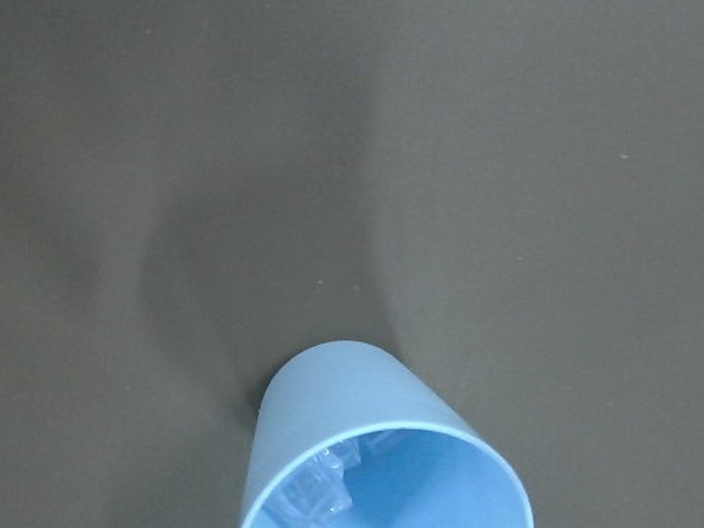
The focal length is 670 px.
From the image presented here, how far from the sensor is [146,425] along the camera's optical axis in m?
0.229

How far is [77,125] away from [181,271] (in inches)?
2.10

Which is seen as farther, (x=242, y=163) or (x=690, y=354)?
(x=690, y=354)

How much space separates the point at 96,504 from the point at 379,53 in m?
0.181

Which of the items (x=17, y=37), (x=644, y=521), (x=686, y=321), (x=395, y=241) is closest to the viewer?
(x=17, y=37)

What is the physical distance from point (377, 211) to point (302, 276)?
1.32 inches

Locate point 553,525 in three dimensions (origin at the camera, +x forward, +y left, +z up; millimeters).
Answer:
(272, -84, -109)

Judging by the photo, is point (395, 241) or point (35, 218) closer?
point (35, 218)

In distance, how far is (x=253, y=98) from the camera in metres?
0.210

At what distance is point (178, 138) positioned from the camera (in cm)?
20.8

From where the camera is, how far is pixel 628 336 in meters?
0.256

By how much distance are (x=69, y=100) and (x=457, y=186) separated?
0.408 feet

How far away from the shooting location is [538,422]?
25.8 centimetres

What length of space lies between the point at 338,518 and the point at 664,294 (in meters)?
0.149

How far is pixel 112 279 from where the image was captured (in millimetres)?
215

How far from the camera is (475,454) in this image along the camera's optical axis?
0.610 feet

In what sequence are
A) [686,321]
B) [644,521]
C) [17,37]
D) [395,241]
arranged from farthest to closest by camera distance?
[644,521] → [686,321] → [395,241] → [17,37]

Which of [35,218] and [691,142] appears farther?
[691,142]

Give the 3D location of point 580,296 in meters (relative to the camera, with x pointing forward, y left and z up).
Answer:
(0.248, -0.086, -0.012)

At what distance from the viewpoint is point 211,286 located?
22.2 cm

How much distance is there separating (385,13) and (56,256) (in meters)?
0.128

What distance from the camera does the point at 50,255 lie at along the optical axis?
21.0 cm

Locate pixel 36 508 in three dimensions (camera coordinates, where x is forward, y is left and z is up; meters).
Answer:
(0.229, 0.109, -0.084)
